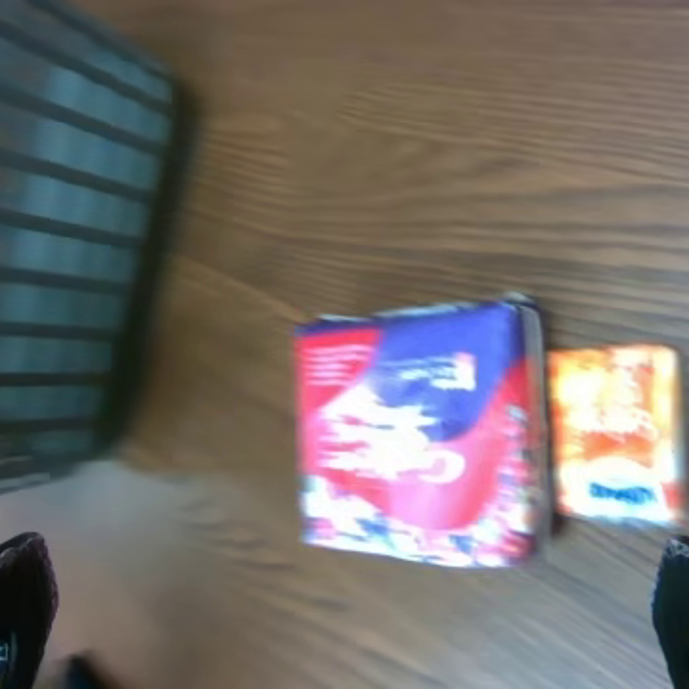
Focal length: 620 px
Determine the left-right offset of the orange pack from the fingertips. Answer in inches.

4.5 inches right

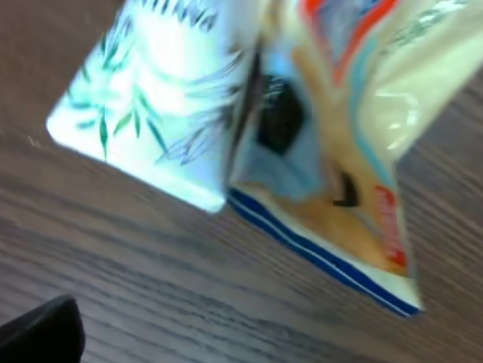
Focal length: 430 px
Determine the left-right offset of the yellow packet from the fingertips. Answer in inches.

1.2 inches right

